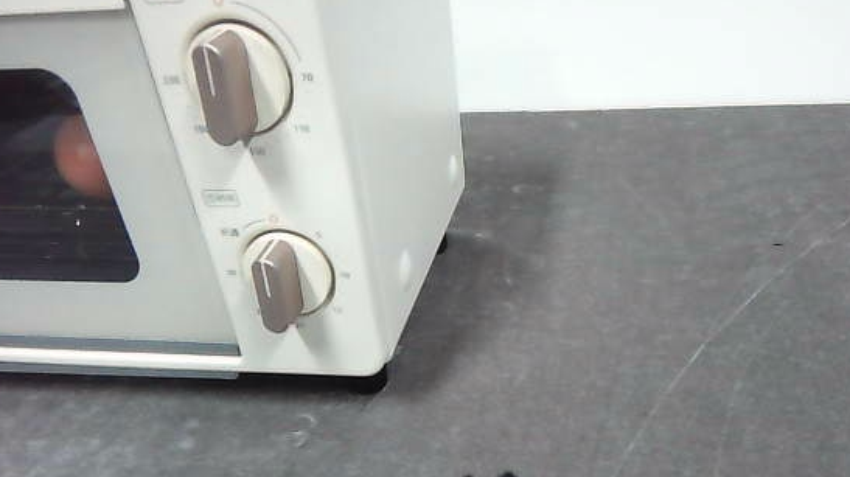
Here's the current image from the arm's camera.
How long would the egg be if I held it up to a ruler? Roughly is fine. Don't use digits.
three centimetres
